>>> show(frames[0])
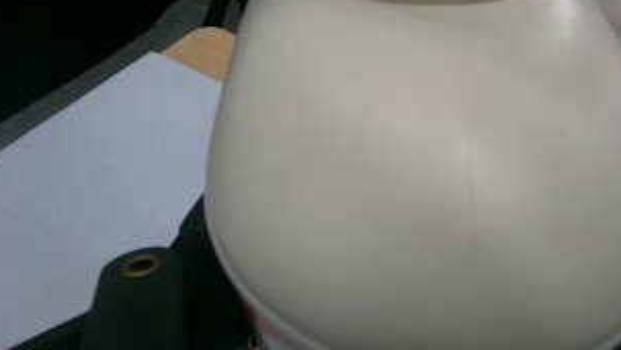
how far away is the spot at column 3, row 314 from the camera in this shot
Estimated at 30.0 cm.

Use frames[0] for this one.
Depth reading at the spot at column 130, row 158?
It's about 37.1 cm away.

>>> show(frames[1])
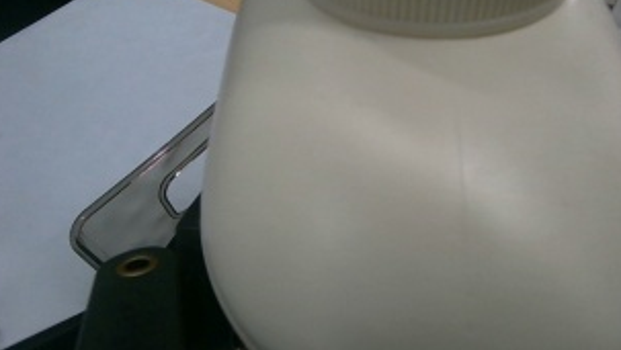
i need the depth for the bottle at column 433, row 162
About 5.8 cm from the camera.

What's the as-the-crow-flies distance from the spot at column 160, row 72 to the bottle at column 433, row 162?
Somewhere around 30.5 cm.

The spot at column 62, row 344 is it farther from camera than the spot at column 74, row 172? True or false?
False

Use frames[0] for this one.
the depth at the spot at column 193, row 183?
The camera is 34.9 cm from the spot at column 193, row 183.

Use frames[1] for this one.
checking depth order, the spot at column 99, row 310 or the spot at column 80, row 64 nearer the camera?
I'd say the spot at column 99, row 310.

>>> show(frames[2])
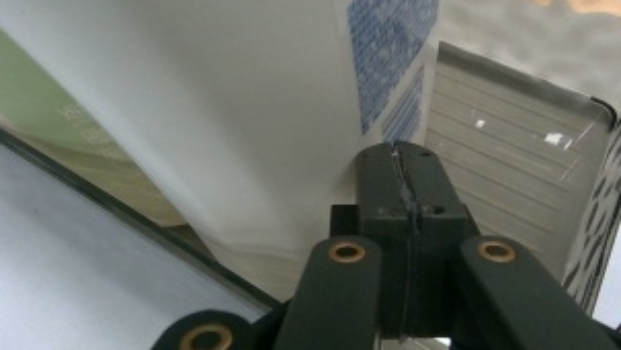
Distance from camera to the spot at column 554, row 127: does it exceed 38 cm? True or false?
False

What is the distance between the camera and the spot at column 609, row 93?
Somewhere near 17.7 cm.

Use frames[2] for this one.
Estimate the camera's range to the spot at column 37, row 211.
Depth: 19.8 cm.

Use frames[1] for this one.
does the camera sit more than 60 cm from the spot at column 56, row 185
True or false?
False

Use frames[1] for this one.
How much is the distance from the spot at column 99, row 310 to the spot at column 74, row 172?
About 24.3 cm.

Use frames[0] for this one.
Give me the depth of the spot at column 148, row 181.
35.4 cm or so.

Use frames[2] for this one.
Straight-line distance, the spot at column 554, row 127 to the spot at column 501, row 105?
Close to 2.5 cm.

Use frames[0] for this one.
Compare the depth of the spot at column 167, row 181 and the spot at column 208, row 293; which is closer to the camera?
Going with the spot at column 208, row 293.

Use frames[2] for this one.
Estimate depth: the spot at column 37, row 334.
17.5 cm or so.

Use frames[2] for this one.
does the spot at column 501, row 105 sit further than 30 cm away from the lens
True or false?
False

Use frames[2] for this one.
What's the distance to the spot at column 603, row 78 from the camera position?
I'd say 17.5 cm.

